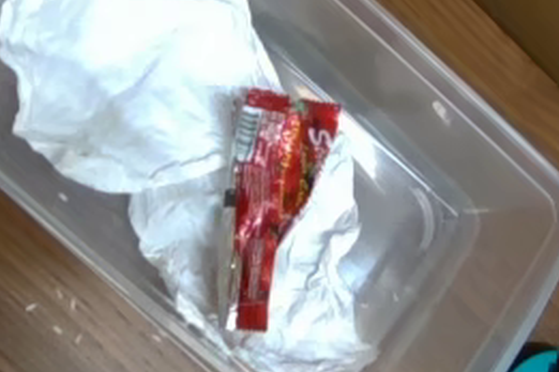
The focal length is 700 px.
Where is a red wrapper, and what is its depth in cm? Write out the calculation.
Location: (288, 127)
Opposite edges: (225, 309), (295, 100)
Apparent size = √((295 - 225)² + (309 - 100)²) = 220 px
True size ≈ 12.5 cm
Distance from the camera = focal length · true size / apparent size = 700 · 12.5 / 220 = 39.8 cm
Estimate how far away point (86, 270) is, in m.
0.403
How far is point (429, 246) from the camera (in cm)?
44.8
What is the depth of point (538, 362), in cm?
45.2
